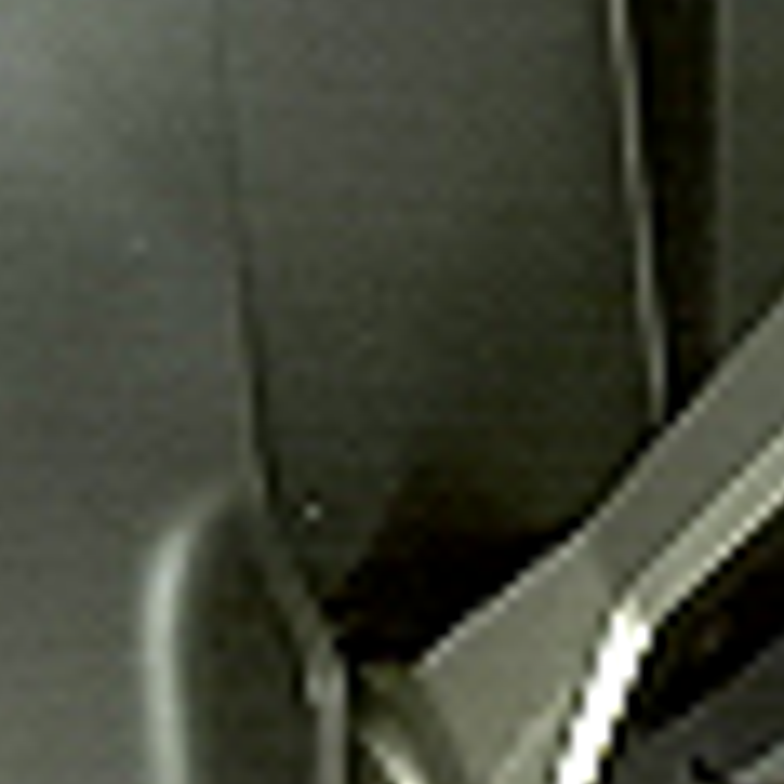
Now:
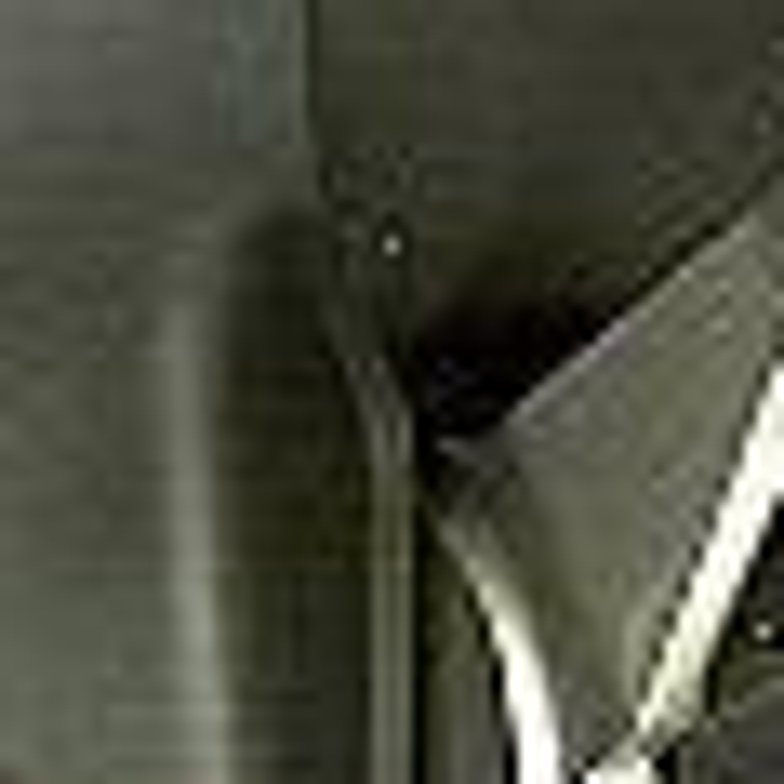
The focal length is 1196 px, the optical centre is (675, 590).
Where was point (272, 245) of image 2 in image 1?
[226, 534]
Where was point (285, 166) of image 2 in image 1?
[235, 470]
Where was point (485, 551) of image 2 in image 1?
[402, 756]
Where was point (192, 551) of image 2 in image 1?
[169, 769]
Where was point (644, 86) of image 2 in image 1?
[509, 365]
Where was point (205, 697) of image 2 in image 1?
out of view
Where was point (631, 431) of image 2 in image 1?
[507, 675]
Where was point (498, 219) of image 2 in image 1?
[397, 479]
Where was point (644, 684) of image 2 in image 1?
out of view
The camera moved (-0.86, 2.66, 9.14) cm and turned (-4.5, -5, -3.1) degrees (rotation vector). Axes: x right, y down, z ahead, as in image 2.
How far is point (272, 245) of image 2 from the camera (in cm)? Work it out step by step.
Match in image 1: (226, 534)
Lens distortion: small
Corrected for the turn = (226, 534) rotated by (4.5, 5, 3.1) degrees = (345, 421)
Parallax in y = 421 − 245 = 176 px
Pixels from centre = 421 − 590 = -169 px
Depth = (focal length × move down − pixels from centre × move ahead) / parallax = (1196 × 2.66 − (-169) × 9.14) / 176 = (3181.36 − (-1544.66)) / 176 = 4726.02 / 176 = 26.9 cm
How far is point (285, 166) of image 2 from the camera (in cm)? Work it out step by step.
Match in image 1: (235, 470)
Lens distortion: small
Corrected for the turn = (235, 470) rotated by (4.5, 5, 3.1) degrees = (355, 358)
Parallax in y = 358 − 166 = 192 px
Pixels from centre = 358 − 590 = -232 px
Depth = (focal length × move down − pixels from centre × move ahead) / parallax = (1196 × 2.66 − (-232) × 9.14) / 192 = (3181.36 − (-2120.48)) / 192 = 5301.84 / 192 = 27.6 cm
